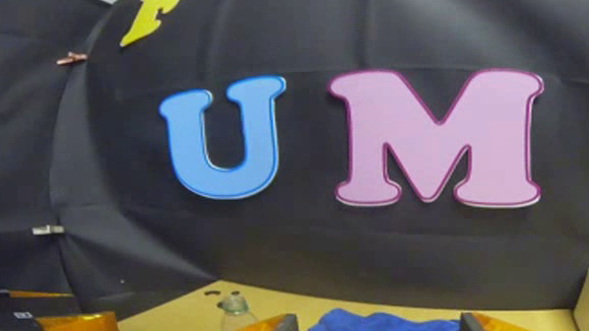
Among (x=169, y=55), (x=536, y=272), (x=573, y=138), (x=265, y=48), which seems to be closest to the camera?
(x=573, y=138)

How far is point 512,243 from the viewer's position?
45.1 centimetres

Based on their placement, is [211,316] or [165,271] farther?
[165,271]

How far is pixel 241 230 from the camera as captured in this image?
73.2 centimetres

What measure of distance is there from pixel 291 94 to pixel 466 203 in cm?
40.8

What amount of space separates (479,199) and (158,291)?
931mm

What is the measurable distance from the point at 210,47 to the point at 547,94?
0.73 meters

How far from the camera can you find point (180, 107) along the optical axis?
72.6 cm

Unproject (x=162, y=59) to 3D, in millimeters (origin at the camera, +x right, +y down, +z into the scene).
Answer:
(-396, -355, 741)

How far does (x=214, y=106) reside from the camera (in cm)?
69.1

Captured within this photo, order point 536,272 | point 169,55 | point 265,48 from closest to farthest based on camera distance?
point 536,272 → point 265,48 → point 169,55

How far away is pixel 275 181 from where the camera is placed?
0.65 meters

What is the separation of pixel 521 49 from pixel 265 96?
50.5cm

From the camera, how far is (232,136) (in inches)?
26.78

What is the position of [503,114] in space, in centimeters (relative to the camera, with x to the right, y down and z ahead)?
(34.1, -11.7, 42.9)

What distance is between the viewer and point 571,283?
0.39m

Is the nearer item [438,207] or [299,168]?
[438,207]

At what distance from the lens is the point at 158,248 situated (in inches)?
32.07

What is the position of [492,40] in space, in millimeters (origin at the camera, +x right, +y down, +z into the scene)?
(320, -280, 418)

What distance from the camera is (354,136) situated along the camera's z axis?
555 millimetres

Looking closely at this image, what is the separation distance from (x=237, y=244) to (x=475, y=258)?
560 millimetres

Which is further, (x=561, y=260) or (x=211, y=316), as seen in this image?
(x=211, y=316)

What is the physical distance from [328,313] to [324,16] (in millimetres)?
712
